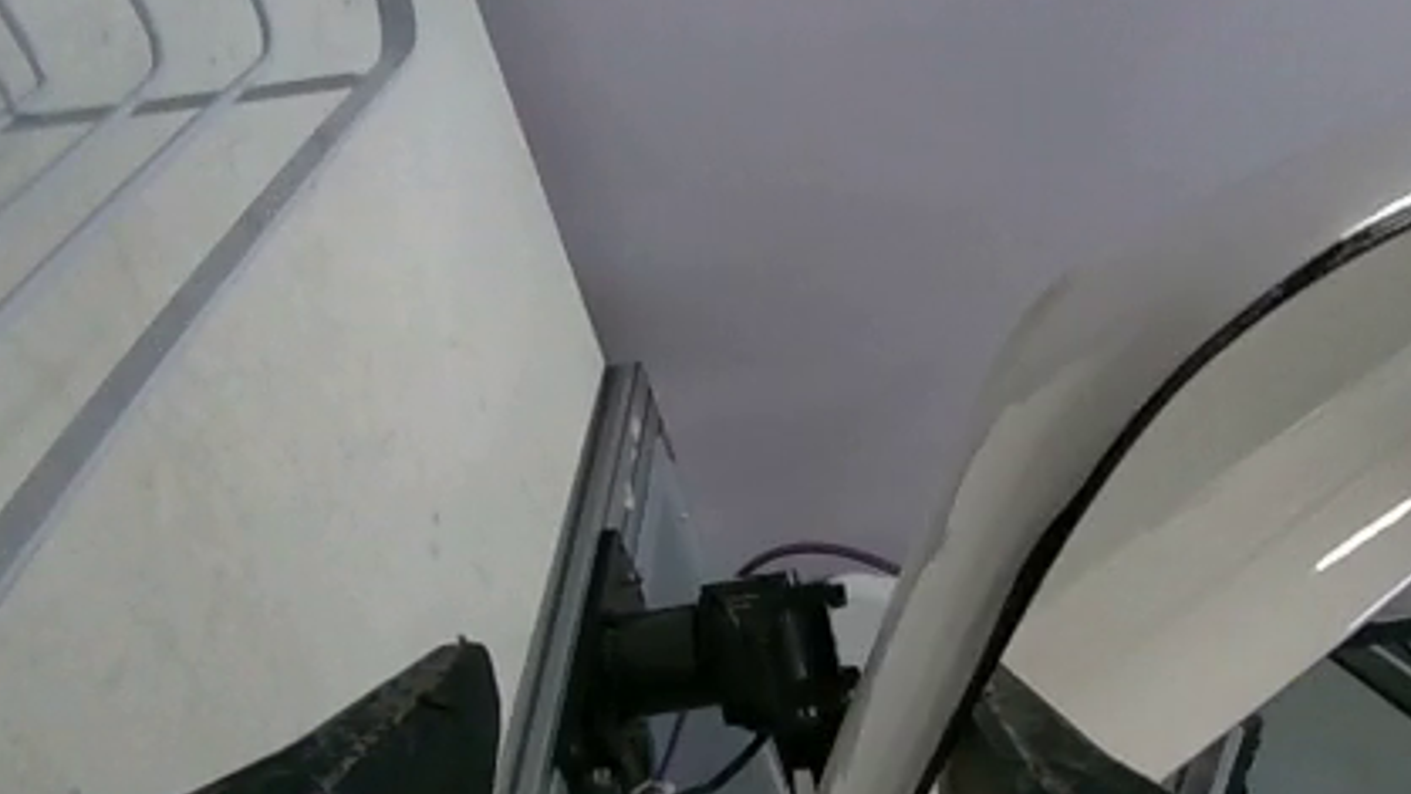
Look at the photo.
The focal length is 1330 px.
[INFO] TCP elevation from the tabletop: 20.7 cm.
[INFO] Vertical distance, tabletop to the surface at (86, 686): 0.0 cm.
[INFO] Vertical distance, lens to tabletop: 24.1 cm.
